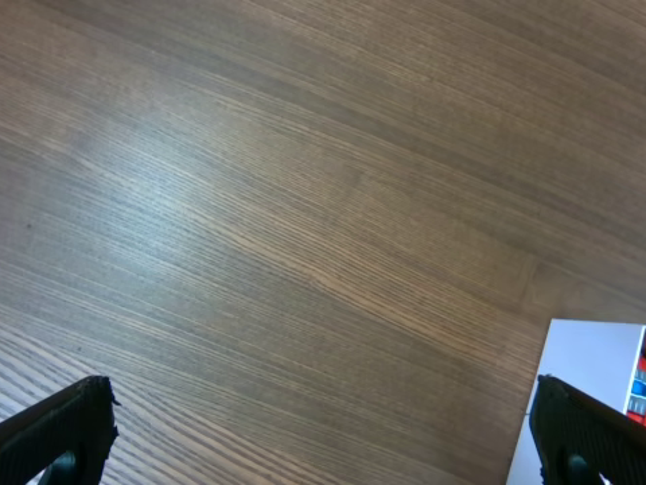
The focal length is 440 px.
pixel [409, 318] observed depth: 0.339 metres
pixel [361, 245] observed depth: 0.343 metres
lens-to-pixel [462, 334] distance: 0.341 metres
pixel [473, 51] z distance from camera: 0.380 metres
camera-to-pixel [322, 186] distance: 0.347 metres
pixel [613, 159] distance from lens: 0.379 metres
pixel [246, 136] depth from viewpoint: 0.346 metres
